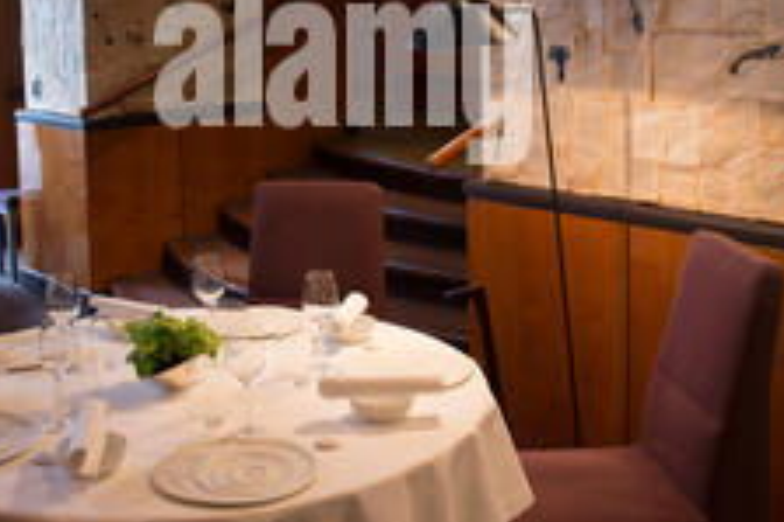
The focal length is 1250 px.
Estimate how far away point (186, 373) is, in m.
2.698
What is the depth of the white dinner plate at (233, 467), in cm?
226.6
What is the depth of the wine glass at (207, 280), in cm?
291.0
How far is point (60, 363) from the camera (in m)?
2.699
